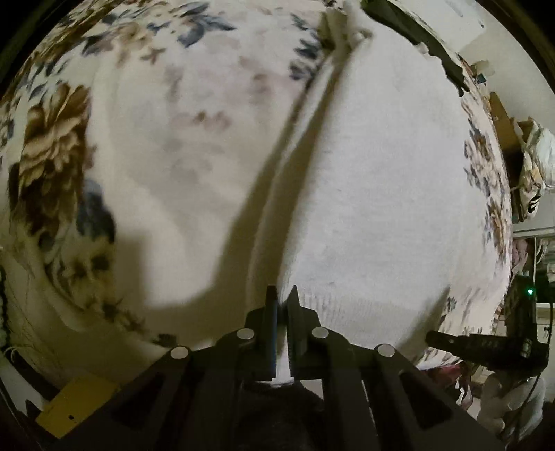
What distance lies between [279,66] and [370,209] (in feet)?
0.482

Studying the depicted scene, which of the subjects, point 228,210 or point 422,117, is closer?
point 228,210

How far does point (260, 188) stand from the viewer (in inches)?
5.84

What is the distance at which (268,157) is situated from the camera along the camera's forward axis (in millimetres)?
145

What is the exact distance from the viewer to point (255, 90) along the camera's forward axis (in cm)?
13.6

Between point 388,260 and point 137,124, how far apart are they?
0.807 ft

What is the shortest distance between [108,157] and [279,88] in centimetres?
14.2

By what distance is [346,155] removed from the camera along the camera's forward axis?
0.152 m

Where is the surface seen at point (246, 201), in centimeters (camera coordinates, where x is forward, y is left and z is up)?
(14.7, 2.3, 2.3)

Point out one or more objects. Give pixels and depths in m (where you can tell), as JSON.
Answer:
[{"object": "dark folded garment", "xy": [429, 42]}, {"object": "floral bedspread", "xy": [145, 145], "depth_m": 0.121}, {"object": "white knitted garment", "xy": [374, 180], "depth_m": 0.166}]

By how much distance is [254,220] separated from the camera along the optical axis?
152 millimetres

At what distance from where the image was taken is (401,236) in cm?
18.6

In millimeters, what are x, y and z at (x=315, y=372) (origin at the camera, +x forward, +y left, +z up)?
(61, -12, -47)

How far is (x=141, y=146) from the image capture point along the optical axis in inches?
4.73

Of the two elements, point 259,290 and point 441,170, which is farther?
point 441,170

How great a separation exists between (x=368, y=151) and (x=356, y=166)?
0.072ft

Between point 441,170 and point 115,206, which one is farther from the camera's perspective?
point 441,170

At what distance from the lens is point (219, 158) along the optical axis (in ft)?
0.444
